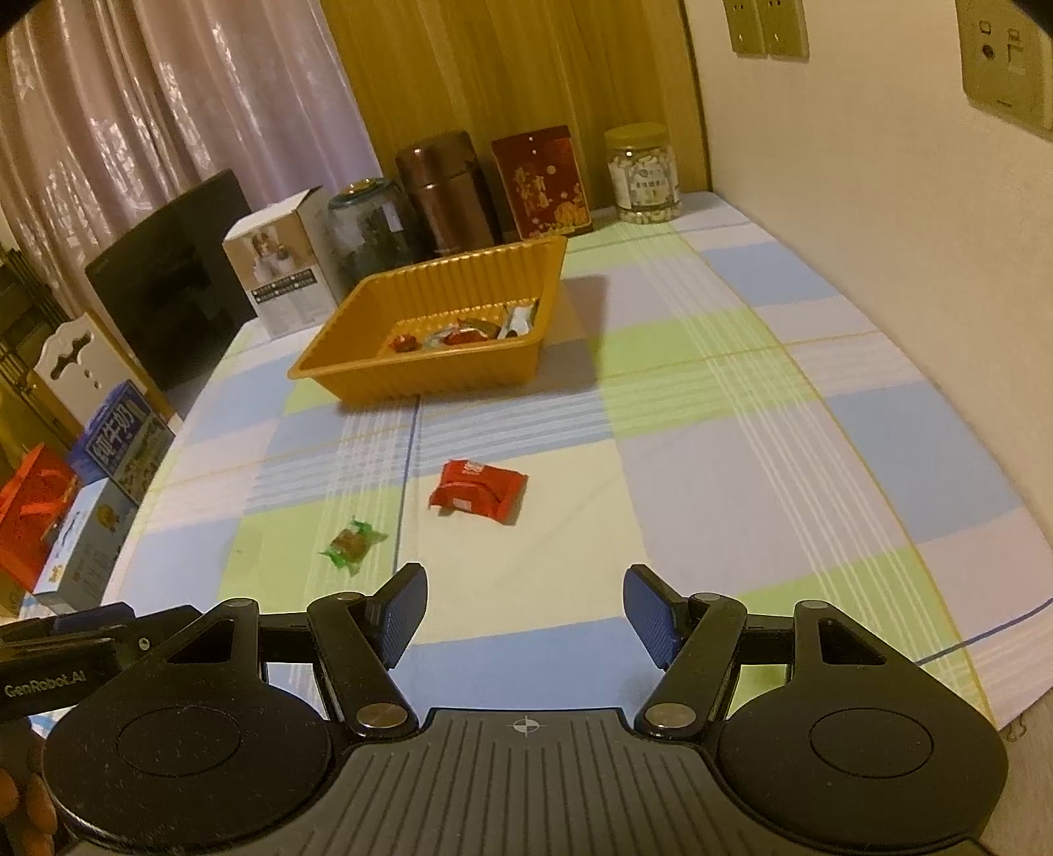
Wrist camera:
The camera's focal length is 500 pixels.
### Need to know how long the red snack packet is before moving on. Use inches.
roughly 2.4 in

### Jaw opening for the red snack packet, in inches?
roughly 1.5 in

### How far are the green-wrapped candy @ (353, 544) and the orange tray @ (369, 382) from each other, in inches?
roughly 7.1 in

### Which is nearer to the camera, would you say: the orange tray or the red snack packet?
the red snack packet

